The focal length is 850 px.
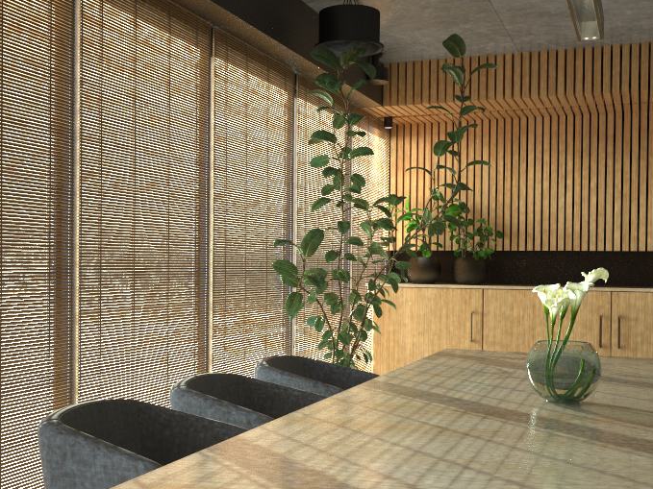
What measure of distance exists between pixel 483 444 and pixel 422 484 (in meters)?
0.55

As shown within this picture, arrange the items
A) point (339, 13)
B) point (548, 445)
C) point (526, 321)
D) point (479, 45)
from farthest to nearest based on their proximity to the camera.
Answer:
point (526, 321)
point (479, 45)
point (339, 13)
point (548, 445)

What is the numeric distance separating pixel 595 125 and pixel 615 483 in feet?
24.2

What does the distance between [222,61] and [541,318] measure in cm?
439

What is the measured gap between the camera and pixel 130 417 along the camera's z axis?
3352mm

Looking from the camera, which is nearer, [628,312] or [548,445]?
[548,445]

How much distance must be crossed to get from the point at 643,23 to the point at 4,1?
533cm

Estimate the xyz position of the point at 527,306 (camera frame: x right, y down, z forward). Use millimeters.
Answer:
(2017, 630, 8603)

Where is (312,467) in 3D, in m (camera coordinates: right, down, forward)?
(-0.04, 0.60, 2.28)

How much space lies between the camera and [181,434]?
3.34m

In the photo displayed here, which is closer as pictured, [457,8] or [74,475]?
[74,475]

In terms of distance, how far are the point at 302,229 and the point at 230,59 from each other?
70.5 inches

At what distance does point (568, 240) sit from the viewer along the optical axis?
357 inches

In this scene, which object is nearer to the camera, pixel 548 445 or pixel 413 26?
pixel 548 445

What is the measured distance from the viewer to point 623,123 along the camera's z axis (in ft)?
29.9

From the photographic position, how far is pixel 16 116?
3921 mm

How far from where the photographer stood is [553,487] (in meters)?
2.11

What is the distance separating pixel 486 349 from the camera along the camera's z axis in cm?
873

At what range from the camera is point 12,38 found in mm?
3900

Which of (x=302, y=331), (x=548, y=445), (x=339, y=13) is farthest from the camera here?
(x=302, y=331)

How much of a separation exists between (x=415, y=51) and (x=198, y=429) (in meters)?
5.62

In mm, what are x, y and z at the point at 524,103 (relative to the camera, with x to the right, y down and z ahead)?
(1937, -1381, 8461)

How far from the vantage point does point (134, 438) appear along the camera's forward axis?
3.35 m
